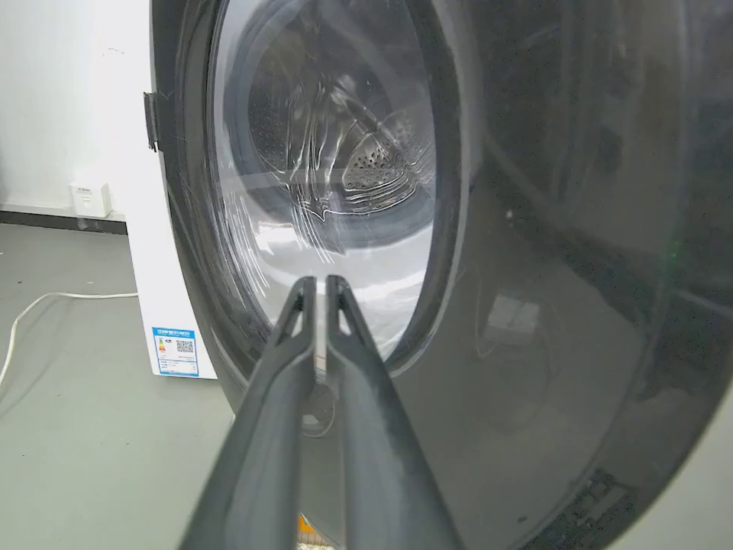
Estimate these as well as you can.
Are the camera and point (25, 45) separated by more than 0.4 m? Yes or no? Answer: yes
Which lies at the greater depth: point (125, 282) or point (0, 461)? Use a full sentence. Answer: Out of point (125, 282) and point (0, 461), the one further from the camera is point (125, 282).
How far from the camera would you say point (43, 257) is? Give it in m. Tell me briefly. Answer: The photo places point (43, 257) at a depth of 0.899 m.
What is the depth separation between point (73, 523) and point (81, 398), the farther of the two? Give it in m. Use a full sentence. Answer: Point (81, 398) is more remote from the camera than point (73, 523) by 0.148 m.
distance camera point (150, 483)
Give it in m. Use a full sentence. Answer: The estimated depth of point (150, 483) from the camera is 0.507 m.
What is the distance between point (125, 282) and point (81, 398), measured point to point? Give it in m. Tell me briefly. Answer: Point (125, 282) and point (81, 398) are 0.353 m apart.
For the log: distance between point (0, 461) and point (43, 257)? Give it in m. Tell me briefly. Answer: The Euclidean distance from point (0, 461) to point (43, 257) measures 0.620 m.
